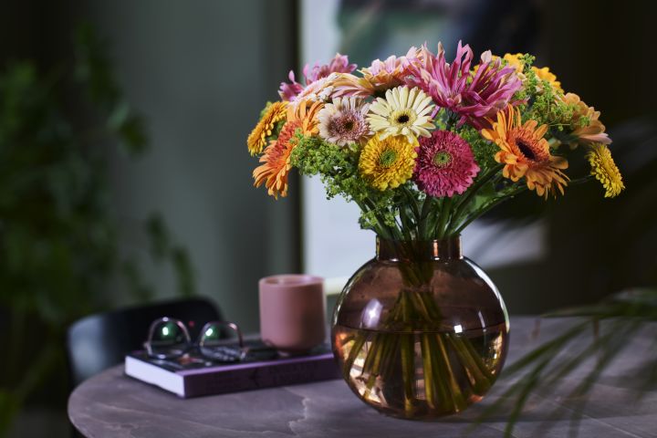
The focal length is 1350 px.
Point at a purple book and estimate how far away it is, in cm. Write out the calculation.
Pixel: (229, 373)
Edge pixels: (129, 375), (338, 370)
Size in pixels = sqrt((338 - 129)^2 + (375 - 370)^2) = 209 px
Actual size ≈ 26.3 cm
Distance = focal length * actual size / size in pixels = 1350 * 26.3 / 209 = 169.9 cm
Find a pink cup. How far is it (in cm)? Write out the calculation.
Pixel: (292, 312)
Edge pixels: (288, 274), (297, 353)
Size in pixels = sqrt((297 - 288)^2 + (353 - 274)^2) = 80 px
Actual size ≈ 10.3 cm
Distance = focal length * actual size / size in pixels = 1350 * 10.3 / 80 = 173.8 cm
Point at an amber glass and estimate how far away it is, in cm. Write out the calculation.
Pixel: (420, 330)
Edge pixels: (416, 241), (422, 418)
Size in pixels = sqrt((422 - 416)^2 + (418 - 241)^2) = 177 px
Actual size ≈ 19.6 cm
Distance = focal length * actual size / size in pixels = 1350 * 19.6 / 177 = 149.5 cm
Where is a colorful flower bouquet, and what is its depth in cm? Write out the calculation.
Pixel: (428, 187)
Edge pixels: (401, 414), (442, 47)
Size in pixels = sqrt((442 - 401)^2 + (414 - 47)^2) = 369 px
Actual size ≈ 40.3 cm
Distance = focal length * actual size / size in pixels = 1350 * 40.3 / 369 = 147.4 cm
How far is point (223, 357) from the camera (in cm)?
172.0
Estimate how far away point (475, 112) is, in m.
1.425
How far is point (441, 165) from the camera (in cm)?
141.7
